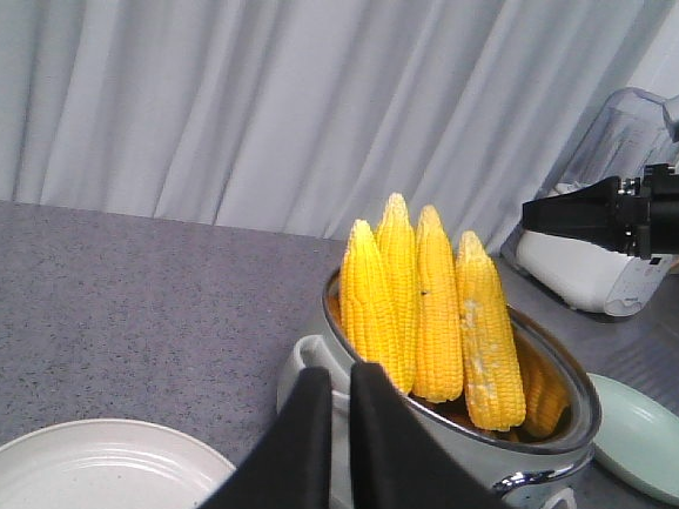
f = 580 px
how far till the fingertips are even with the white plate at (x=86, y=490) Approximately 20.2 cm.
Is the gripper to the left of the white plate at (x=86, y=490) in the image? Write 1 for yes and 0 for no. 0
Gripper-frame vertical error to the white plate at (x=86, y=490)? 21.0 cm down.
